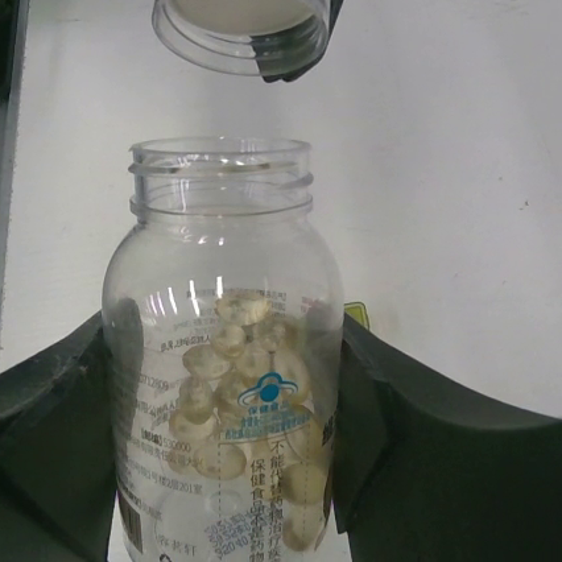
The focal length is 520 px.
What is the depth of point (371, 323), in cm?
36.5
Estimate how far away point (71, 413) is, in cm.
8.7
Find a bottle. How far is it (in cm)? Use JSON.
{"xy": [223, 288], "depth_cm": 8.9}
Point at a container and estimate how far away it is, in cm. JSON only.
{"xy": [244, 8], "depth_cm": 10.7}
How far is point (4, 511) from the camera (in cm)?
6.3
